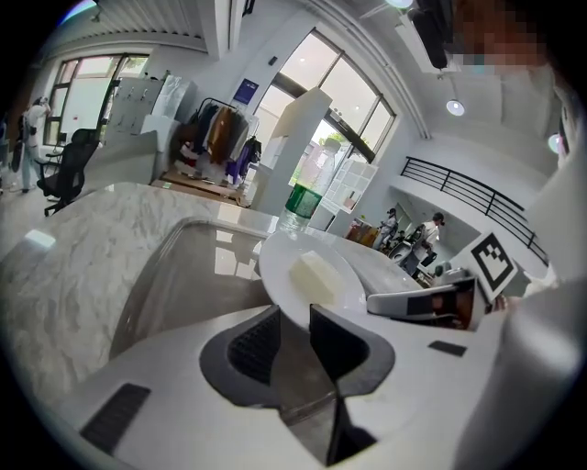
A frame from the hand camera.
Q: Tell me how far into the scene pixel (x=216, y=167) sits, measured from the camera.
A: around 2017 mm
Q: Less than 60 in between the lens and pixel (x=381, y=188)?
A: no
